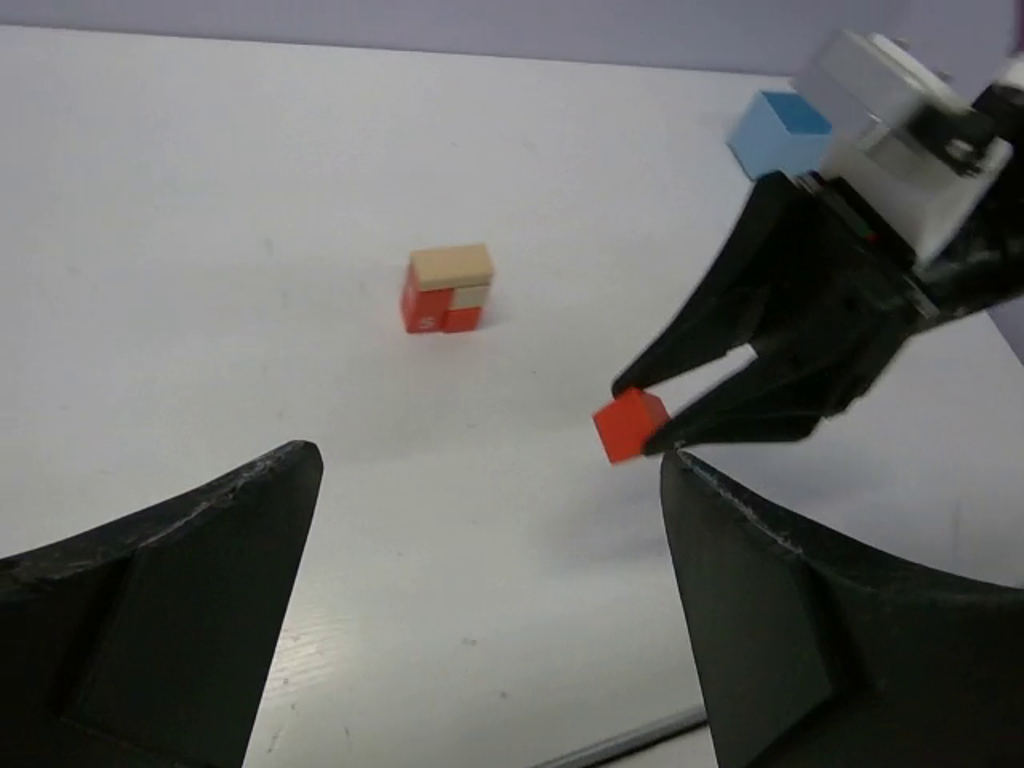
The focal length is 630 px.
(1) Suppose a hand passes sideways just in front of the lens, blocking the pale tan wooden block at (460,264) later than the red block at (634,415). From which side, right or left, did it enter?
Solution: Right
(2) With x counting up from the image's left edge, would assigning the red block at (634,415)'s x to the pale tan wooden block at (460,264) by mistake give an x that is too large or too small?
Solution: Too large
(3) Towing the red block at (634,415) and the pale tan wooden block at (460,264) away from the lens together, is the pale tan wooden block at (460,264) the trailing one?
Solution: No
